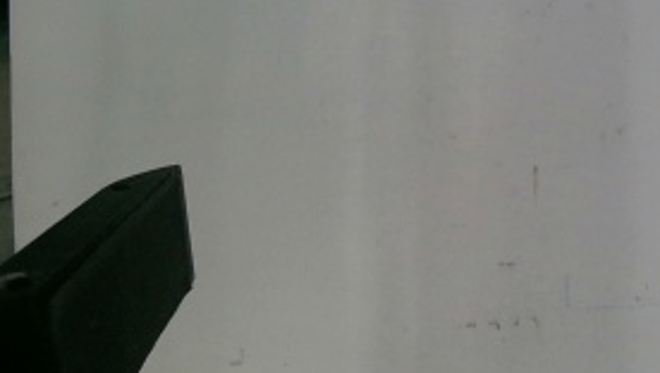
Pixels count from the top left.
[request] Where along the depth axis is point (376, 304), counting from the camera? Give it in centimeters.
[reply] Looks like 23.7 cm.
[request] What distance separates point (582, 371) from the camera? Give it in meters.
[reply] Point (582, 371) sits about 0.230 m away.
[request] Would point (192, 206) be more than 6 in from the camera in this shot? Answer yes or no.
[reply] yes
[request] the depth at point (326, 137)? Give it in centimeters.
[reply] Somewhere near 23.6 cm.
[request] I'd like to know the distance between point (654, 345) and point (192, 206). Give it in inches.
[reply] It's about 8.6 in.
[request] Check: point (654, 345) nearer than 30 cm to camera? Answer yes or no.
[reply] yes
